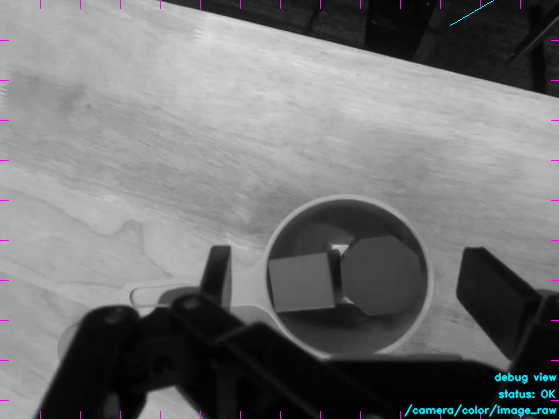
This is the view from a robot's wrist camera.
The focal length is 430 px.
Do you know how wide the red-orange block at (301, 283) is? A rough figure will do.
Around 3 centimeters across.
